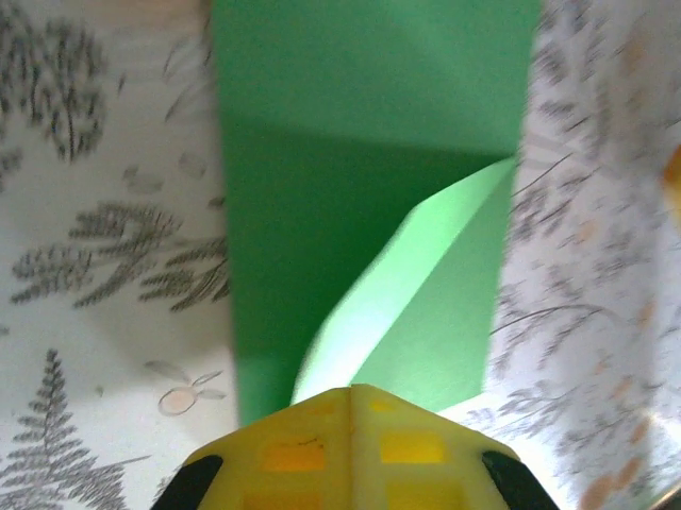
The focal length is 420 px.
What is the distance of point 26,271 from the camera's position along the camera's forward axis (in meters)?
0.079

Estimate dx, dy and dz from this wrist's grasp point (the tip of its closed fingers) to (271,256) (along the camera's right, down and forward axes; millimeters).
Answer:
(-20, -34, 9)

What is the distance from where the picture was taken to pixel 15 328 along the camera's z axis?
0.081 meters

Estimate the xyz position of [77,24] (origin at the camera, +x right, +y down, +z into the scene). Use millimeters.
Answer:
(-47, -40, 72)

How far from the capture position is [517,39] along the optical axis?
12.1 centimetres

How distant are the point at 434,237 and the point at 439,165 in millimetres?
22

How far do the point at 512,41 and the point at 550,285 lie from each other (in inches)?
3.77

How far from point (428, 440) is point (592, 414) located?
20.9cm

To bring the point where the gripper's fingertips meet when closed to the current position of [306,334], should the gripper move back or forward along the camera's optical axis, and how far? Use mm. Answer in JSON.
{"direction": "forward", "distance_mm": 22}

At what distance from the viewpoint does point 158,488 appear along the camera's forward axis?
10.8cm

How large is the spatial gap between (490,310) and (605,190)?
0.236ft

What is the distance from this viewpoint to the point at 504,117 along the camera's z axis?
0.128 m

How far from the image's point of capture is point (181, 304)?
3.77 inches

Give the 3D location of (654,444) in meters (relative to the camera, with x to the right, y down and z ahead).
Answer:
(0.226, 0.138, 0.299)

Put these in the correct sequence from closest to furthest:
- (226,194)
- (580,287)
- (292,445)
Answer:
(292,445) < (226,194) < (580,287)

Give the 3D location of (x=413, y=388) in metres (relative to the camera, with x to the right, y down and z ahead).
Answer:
(0.024, 0.047, 0.146)

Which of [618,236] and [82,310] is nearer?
[82,310]

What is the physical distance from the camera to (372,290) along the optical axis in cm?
12.2

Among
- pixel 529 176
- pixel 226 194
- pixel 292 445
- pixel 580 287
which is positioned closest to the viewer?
pixel 292 445

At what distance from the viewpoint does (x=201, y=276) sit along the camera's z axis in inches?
3.79

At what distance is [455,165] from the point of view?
123 millimetres

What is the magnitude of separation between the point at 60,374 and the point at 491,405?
15.5 cm

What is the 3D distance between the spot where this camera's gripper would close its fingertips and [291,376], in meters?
0.029

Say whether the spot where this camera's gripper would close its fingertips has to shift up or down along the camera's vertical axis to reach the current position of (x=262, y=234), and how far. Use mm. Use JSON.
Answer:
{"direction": "up", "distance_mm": 40}

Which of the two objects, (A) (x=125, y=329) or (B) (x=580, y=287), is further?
(B) (x=580, y=287)

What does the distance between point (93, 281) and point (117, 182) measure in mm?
21

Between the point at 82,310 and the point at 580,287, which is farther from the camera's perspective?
the point at 580,287
